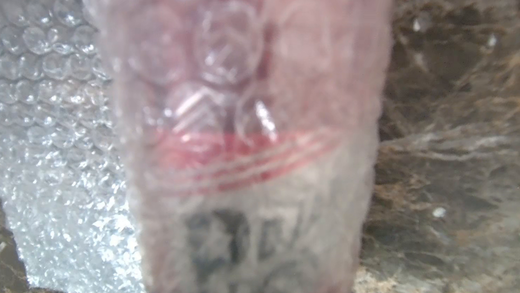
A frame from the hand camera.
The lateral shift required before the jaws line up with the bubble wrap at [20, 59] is 10 cm left.
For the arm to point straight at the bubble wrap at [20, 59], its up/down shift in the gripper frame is 7 cm up.
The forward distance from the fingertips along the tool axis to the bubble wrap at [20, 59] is 4 cm.
